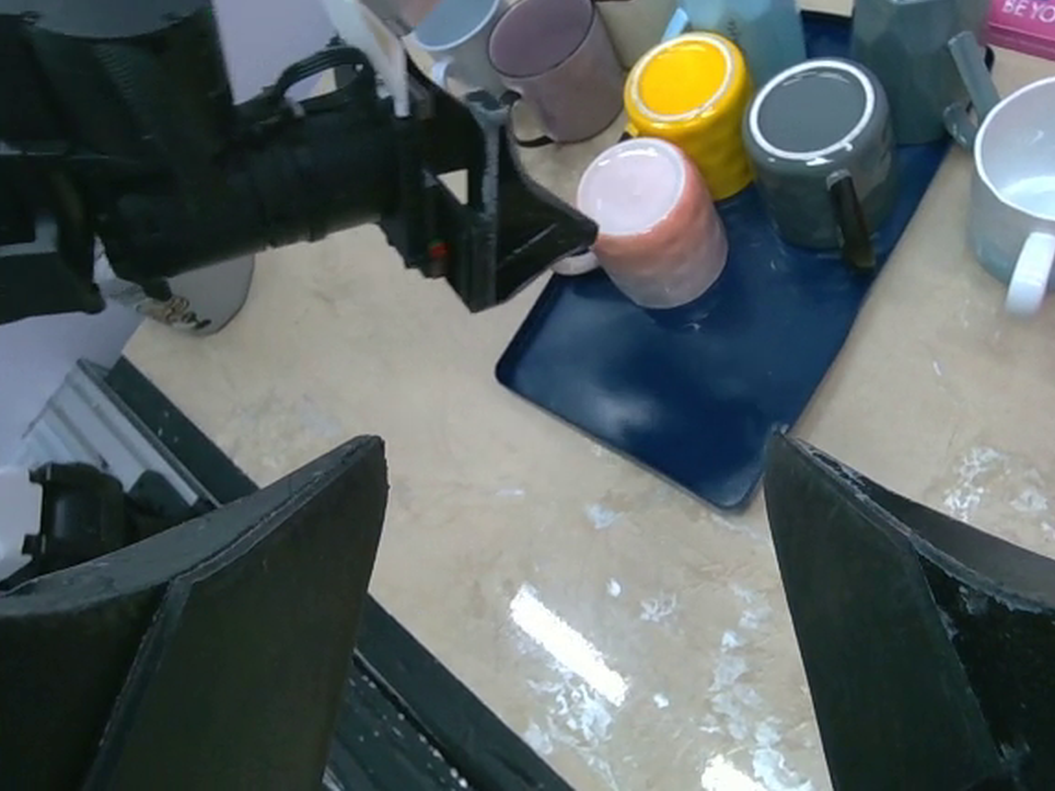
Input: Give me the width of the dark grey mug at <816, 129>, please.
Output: 8.0 centimeters.
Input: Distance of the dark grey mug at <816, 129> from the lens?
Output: 41.7 centimeters.
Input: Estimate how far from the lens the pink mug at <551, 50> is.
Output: 53.5 centimeters.
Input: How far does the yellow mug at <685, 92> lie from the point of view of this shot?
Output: 46.8 centimeters.
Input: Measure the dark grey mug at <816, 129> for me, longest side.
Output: 11.6 centimeters.
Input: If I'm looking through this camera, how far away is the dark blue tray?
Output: 48.5 centimeters.
